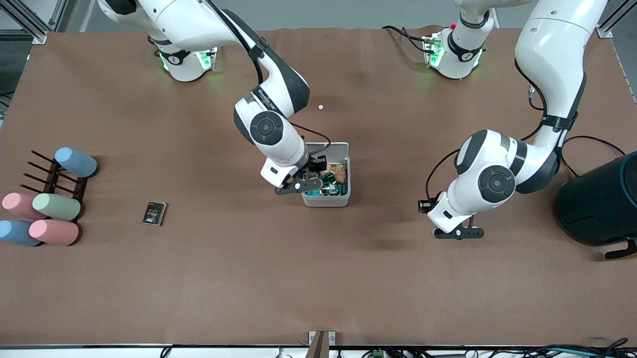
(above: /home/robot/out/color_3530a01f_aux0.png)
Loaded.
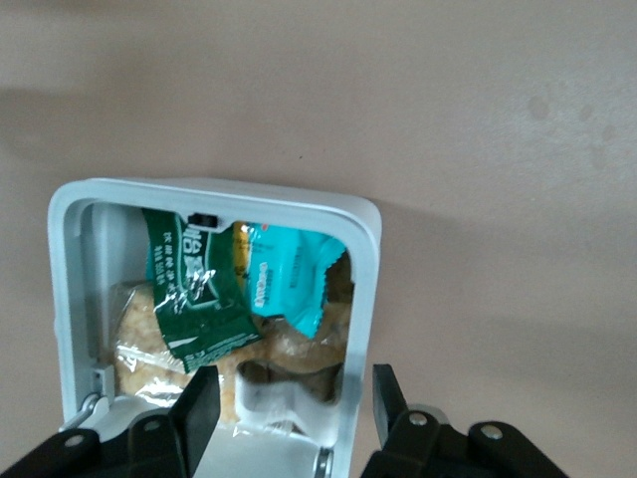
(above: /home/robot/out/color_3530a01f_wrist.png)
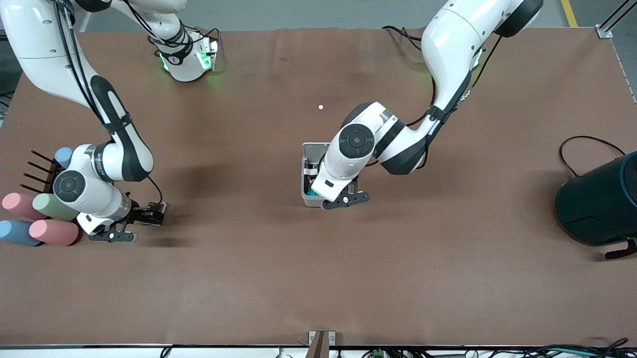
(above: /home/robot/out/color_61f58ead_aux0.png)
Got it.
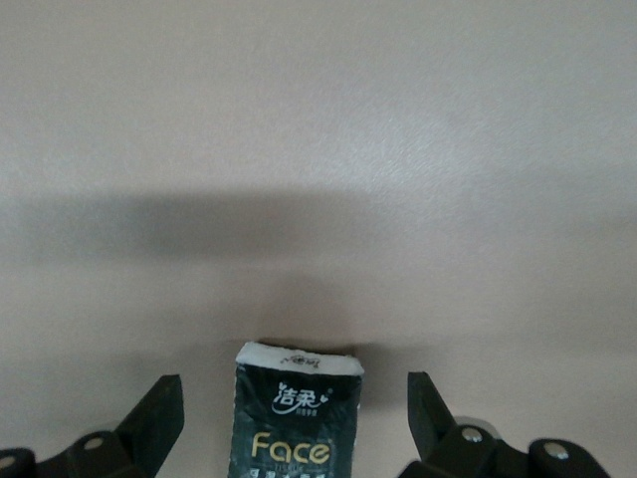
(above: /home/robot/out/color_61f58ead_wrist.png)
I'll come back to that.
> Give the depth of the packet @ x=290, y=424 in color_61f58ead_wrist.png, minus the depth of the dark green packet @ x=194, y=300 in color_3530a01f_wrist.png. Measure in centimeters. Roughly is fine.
-3cm.
